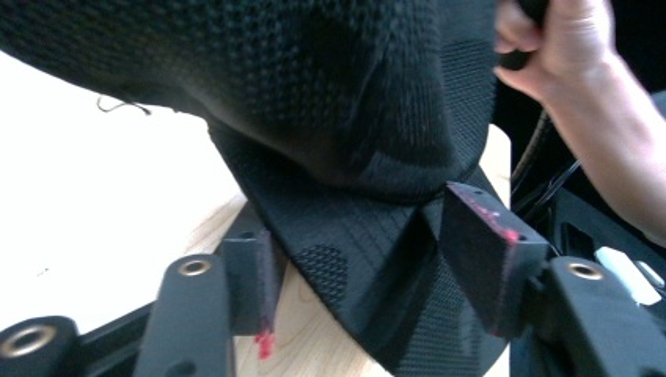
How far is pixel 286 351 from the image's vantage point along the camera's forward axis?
17.5 centimetres

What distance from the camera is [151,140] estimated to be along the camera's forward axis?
0.747 ft

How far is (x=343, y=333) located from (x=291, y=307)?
0.111 ft

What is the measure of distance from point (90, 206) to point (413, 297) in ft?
0.570

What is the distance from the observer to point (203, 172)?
0.228m

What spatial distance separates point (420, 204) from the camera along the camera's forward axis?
0.383 feet

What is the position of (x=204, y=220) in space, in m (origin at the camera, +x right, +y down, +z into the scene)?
(-0.076, 0.020, 0.205)

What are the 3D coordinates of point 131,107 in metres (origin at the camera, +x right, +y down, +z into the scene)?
(-0.142, -0.057, 0.239)

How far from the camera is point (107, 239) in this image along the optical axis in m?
0.175

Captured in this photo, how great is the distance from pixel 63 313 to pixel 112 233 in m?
0.043

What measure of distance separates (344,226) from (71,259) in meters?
0.141

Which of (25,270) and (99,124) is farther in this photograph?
(99,124)

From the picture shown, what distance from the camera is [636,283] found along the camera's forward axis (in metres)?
0.772

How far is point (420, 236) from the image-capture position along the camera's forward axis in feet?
0.401

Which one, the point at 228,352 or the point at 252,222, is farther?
the point at 252,222

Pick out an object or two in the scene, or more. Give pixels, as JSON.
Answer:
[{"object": "cap", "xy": [314, 87]}]

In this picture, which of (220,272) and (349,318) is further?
(349,318)

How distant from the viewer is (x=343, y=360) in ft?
0.601
